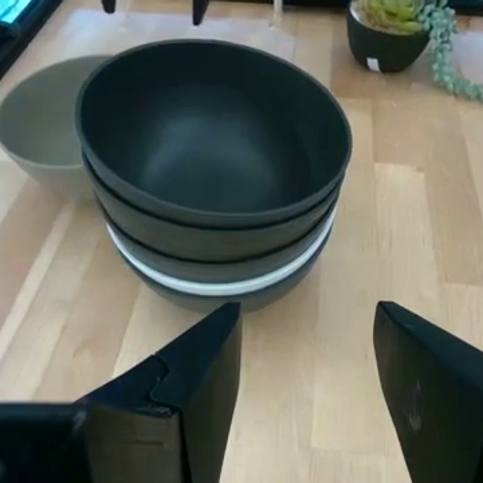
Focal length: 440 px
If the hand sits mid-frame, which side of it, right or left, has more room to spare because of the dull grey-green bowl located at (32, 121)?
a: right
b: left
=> a: right
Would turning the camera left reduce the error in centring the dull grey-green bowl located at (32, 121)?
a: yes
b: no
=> a: yes
